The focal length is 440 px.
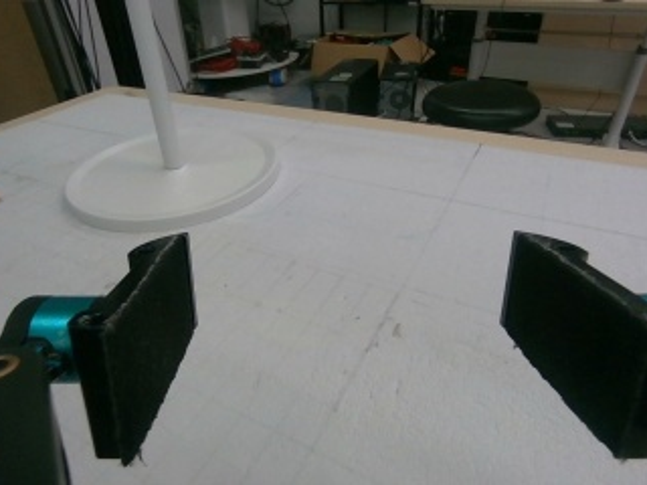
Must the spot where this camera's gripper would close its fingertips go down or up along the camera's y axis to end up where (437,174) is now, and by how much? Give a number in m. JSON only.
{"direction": "up", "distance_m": 0.071}

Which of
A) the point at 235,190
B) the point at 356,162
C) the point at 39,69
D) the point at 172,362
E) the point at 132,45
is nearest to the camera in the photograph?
the point at 172,362

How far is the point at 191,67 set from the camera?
114.91 inches

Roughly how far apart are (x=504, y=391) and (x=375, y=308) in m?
0.086

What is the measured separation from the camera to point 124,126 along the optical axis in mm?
577

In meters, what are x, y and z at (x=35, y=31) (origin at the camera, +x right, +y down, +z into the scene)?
(-1.241, -0.911, 1.820)

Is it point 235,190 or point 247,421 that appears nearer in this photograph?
point 247,421

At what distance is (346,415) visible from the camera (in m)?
0.218

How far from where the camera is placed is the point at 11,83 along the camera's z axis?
5.720 feet

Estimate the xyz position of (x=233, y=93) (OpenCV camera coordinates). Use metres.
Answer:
(-0.616, -1.015, 2.969)

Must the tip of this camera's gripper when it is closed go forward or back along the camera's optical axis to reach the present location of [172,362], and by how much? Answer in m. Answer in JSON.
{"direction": "back", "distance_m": 0.027}

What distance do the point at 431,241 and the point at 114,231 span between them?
0.259 m

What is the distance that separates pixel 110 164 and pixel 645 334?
1.572 feet

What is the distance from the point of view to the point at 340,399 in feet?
0.742

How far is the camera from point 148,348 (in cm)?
7.5

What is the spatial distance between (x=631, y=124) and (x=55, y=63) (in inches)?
106.22

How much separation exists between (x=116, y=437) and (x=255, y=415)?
16.5 cm

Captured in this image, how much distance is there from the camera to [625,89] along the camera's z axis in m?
1.696

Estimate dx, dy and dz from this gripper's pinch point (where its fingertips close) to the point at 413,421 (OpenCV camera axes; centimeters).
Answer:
(4.0, 8.1, 10.2)

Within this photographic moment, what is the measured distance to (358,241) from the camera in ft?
1.117

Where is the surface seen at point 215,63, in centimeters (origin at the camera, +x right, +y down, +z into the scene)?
(-75.7, -125.0, 302.6)

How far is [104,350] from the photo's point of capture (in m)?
0.061

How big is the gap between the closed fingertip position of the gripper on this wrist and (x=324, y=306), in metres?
0.174

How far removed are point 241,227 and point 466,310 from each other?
186 millimetres

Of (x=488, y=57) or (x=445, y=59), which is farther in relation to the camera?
(x=445, y=59)

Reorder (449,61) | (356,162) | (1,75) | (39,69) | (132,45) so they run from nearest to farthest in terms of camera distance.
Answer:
(356,162)
(132,45)
(1,75)
(39,69)
(449,61)
